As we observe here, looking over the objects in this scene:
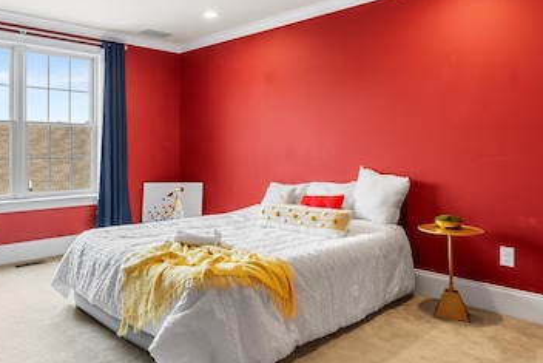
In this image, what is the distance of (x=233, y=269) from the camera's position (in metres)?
2.42

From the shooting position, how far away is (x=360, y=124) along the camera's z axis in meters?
4.15

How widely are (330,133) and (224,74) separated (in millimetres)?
1635

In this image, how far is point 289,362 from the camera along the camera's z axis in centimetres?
262

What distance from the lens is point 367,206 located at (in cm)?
381

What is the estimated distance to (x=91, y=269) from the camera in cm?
295

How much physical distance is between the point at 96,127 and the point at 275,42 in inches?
89.6

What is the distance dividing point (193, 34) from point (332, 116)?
2132 millimetres

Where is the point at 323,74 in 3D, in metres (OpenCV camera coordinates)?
(0.47, -1.02, 4.37)

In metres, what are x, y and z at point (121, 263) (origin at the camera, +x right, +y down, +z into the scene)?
(-0.92, 0.49, 2.74)

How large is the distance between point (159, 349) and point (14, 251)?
3.10 meters

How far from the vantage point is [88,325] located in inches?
119

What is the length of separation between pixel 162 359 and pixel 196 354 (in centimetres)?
16

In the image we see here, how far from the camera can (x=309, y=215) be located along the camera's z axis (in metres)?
3.62

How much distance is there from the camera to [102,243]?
3.04 meters

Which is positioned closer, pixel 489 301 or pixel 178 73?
pixel 489 301

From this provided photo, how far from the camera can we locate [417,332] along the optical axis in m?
3.09

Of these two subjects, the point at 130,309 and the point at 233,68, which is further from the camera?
the point at 233,68

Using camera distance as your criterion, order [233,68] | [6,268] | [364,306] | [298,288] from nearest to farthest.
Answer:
[298,288] → [364,306] → [6,268] → [233,68]

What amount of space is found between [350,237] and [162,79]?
3.46 meters

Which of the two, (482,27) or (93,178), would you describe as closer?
(482,27)

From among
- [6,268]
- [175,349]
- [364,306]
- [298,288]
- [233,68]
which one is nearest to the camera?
[175,349]

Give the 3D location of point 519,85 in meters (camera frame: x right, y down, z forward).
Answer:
(1.70, -0.67, 3.34)
